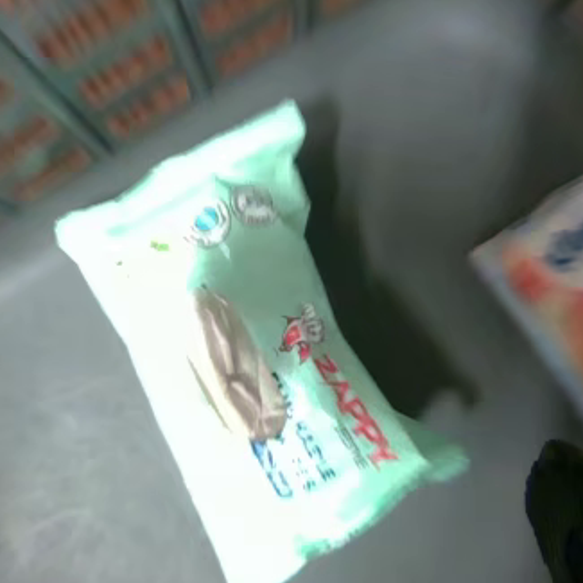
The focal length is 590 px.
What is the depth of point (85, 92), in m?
0.143
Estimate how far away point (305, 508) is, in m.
0.152
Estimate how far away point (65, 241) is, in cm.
18.3
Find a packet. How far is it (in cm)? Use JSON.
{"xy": [302, 460], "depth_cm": 15.0}
